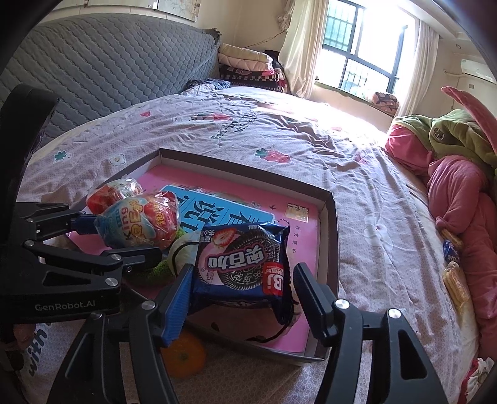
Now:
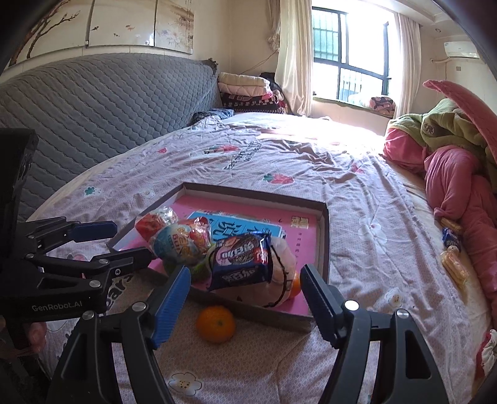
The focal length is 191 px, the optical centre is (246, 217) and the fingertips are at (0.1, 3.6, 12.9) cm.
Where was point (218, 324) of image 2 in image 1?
[182, 358]
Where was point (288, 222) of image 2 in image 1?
[283, 210]
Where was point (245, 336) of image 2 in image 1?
[218, 369]
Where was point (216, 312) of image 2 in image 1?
[178, 342]
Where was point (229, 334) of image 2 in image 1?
[196, 369]
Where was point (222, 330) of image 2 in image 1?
[187, 364]
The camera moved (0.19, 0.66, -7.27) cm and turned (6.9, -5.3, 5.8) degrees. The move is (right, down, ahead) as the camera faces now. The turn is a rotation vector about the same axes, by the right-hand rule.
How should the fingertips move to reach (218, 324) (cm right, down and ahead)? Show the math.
Same point in image 1: (182, 358)
Lens distortion: too large to triangulate
Estimated depth ≈ 15.8 cm
Right of the camera ≈ -2.6 cm
Down from the camera ≈ 10.0 cm
Offset = (right, down, depth) − fingertips = (-2.6, 10.0, 15.8) − (0.1, 3.6, 12.9) = (-2.7, 6.4, 2.9) cm
Between the fingers? no
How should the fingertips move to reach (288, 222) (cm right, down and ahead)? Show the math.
Same point in image 1: (283, 210)
Lens distortion: small
Without the rotation = (283, 210) rotated by (-6.9, 5.3, -5.8) degrees = (302, 228)
Shift in x = 302 − 288 = 14 px
Pixels from centre = 302 − 246 = 56 px
Depth = (focal length × move right − pixels from centre × move ahead) ÷ shift = (191 × 0.19 − 56 × (-7.27)) ÷ 14 = (36.29 − (-407.12)) ÷ 14 = 443.41 ÷ 14 = 31.7 cm
Right of the camera ≈ 7.1 cm
Down from the camera ≈ 0.8 cm
Offset = (right, down, depth) − fingertips = (7.1, 0.8, 31.7) − (0.1, 3.6, 12.9) = (7.0, -2.8, 18.8) cm
Between the fingers? no
